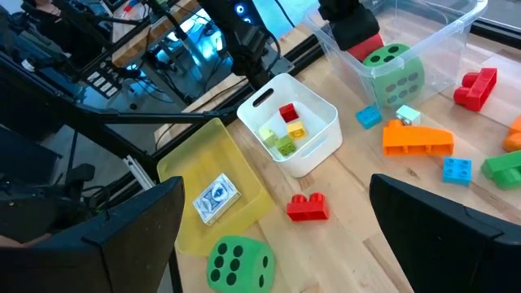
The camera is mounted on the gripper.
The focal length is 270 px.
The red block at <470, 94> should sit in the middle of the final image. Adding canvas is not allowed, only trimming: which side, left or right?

left

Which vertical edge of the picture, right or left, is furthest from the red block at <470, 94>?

left

